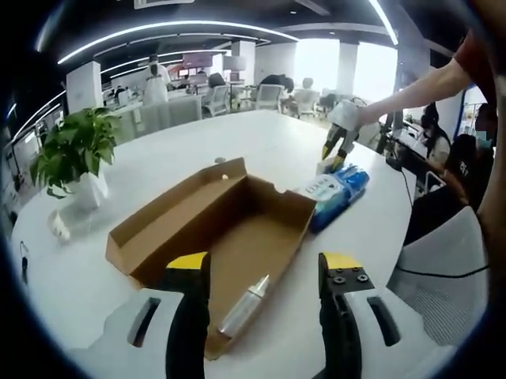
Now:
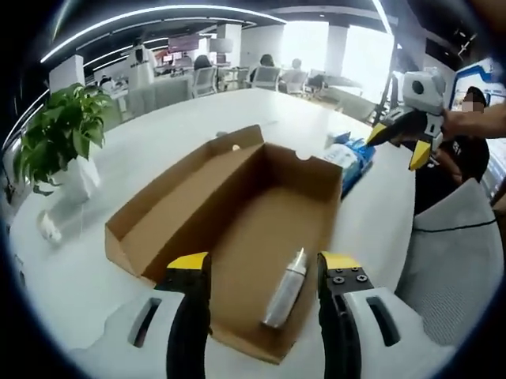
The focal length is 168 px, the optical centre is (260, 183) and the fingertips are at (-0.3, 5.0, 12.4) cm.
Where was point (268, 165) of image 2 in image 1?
[251, 195]
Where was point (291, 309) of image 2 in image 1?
[245, 324]
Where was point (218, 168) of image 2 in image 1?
[206, 195]
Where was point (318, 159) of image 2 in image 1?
[293, 193]
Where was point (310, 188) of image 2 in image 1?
[287, 218]
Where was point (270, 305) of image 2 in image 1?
[226, 319]
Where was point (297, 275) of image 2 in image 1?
[256, 298]
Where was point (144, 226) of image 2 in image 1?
[141, 237]
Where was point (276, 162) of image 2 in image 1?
[258, 192]
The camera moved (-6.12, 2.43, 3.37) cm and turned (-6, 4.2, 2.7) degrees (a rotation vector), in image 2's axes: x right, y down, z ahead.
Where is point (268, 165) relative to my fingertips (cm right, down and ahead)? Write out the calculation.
Same point in image 1: (251, 195)
Lens distortion: small
With the camera's turn undone = (251, 195) rotated by (6, -4.2, -2.7) degrees = (239, 178)
Parallax in x = 239 − 268 = -29 px
Pixels from centre = 239 − 260 = -21 px
Depth = (focal length × move right − pixels from centre × move ahead) ÷ parallax = (168 × (-6.12) − (-21) × 3.37) ÷ (-29) = (-1028.16 − (-70.77)) ÷ (-29) = -957.39 ÷ (-29) = 33.0 cm
Right of the camera = (x − centre x) × depth ÷ focal length = (268 − 260) × 33.0 ÷ 168 = 1.6 cm
Down from the camera = (y − centre y) × depth ÷ focal length = (165 − 183) × 33.0 ÷ 168 = -3.5 cm
From the fingertips = (right, down, depth) − fingertips = (1.6, -3.5, 33.0) − (-0.3, 5.0, 12.4) = (1.9, -8.5, 20.6) cm
Between the fingers? no
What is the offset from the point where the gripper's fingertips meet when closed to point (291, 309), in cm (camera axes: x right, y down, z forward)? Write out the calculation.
Same point in image 1: (245, 324)
Lens distortion: too large to triangulate
Depth by eye ≈ 15.8 cm
Right of the camera ≈ 3.8 cm
Down from the camera ≈ 15.2 cm
From the fingertips = (right, down, depth) − fingertips = (3.8, 15.2, 15.8) − (-0.3, 5.0, 12.4) = (4.1, 10.2, 3.4) cm
Between the fingers? no
